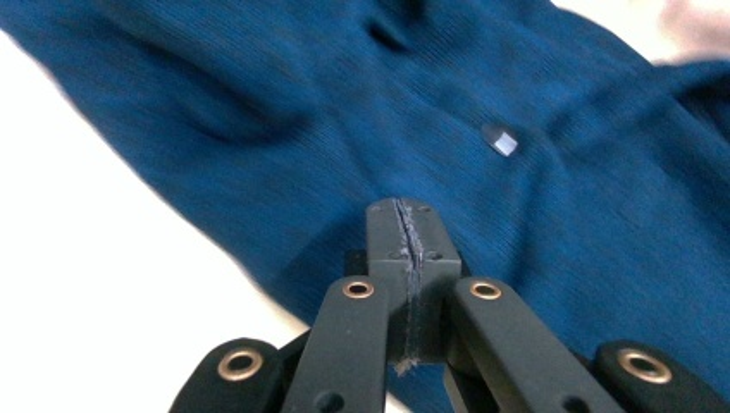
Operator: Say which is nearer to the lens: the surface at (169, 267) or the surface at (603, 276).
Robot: the surface at (169, 267)
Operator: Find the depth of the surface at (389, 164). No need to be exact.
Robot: about 14 cm
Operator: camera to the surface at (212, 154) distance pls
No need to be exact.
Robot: about 14 cm
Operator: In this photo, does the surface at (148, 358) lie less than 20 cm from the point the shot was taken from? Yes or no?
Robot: yes
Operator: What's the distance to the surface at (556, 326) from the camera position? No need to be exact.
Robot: about 13 cm
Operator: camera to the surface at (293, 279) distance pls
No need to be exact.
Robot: about 11 cm
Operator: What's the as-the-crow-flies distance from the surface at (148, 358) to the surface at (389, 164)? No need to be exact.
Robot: about 10 cm
